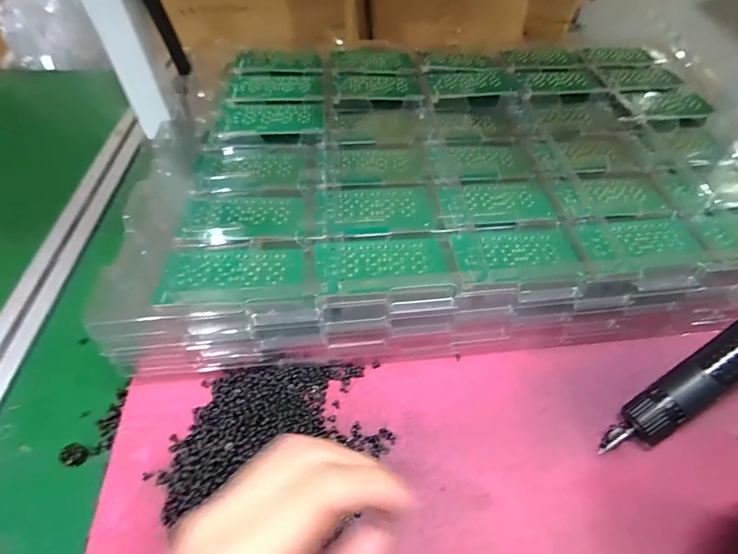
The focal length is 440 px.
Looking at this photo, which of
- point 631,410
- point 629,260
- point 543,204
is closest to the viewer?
point 631,410

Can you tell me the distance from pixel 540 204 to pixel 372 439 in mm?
261

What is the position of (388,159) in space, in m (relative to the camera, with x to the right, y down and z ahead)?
(0.022, -0.123, 0.459)

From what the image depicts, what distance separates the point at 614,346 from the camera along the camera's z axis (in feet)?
1.227

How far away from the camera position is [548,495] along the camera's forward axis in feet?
0.974

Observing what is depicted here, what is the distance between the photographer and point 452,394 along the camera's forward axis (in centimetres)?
34.7

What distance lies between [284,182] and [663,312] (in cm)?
37.0

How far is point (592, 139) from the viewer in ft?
1.555

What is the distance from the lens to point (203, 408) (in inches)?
13.58

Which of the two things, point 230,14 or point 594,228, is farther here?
point 230,14

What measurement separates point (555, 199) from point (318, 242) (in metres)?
0.232

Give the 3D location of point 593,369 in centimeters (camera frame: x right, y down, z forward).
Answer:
(19.4, 7.9, 36.1)

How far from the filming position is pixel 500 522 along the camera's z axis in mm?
289

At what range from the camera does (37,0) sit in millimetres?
827

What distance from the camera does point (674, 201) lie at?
40.4cm

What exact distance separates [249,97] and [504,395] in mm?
418

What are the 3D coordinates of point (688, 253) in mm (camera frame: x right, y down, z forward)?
(280, -21, 357)

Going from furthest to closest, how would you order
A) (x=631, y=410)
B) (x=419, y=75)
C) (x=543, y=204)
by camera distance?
1. (x=419, y=75)
2. (x=543, y=204)
3. (x=631, y=410)

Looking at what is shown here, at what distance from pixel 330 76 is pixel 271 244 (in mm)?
275

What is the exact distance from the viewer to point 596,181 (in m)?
0.431

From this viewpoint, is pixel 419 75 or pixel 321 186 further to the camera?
pixel 419 75

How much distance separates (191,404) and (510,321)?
0.260 m

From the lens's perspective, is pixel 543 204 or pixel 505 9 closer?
pixel 543 204
